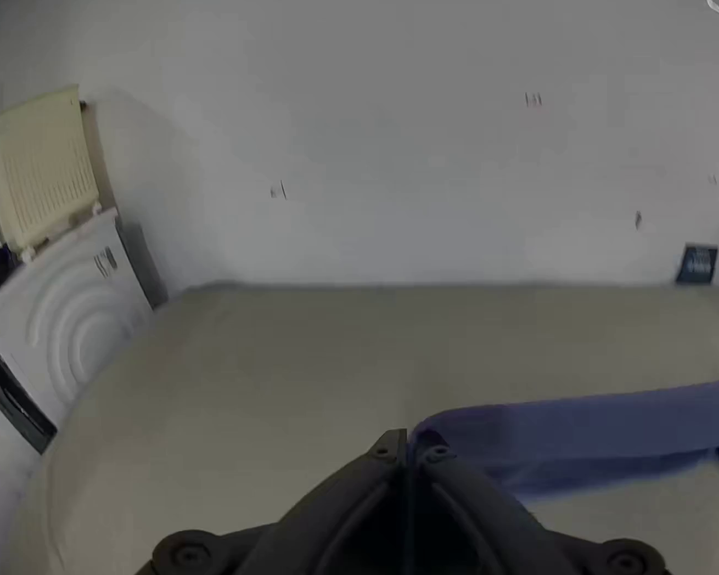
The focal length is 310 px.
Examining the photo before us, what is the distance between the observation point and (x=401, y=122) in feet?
2.12

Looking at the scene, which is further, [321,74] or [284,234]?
[284,234]

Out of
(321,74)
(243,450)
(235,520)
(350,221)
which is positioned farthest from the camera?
(350,221)

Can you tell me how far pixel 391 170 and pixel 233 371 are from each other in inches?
22.46

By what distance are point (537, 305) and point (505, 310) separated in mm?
86

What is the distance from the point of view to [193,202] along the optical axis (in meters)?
0.89

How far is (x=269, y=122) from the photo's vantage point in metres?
0.71

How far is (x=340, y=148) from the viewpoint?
2.335 ft

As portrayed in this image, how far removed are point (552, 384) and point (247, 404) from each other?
1.776 feet

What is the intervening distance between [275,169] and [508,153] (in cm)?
58.0

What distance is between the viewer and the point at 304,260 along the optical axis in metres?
0.89

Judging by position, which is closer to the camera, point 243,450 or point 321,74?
point 243,450

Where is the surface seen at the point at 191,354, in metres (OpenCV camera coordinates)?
(-0.406, 0.152, 0.672)

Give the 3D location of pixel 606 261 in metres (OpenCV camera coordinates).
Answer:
(0.667, -0.082, 0.663)

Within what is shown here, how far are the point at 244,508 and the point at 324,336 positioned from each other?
15.19 inches

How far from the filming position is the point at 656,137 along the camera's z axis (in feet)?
1.52

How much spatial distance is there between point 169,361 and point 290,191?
524 mm

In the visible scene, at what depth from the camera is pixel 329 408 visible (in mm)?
493

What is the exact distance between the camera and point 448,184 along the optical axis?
691 millimetres

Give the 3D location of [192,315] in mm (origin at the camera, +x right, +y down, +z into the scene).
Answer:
(-489, 73, 831)

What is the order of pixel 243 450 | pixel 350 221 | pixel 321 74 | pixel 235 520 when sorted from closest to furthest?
1. pixel 235 520
2. pixel 243 450
3. pixel 321 74
4. pixel 350 221

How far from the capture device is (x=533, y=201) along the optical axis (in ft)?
2.14

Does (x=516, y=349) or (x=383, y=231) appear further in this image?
(x=383, y=231)
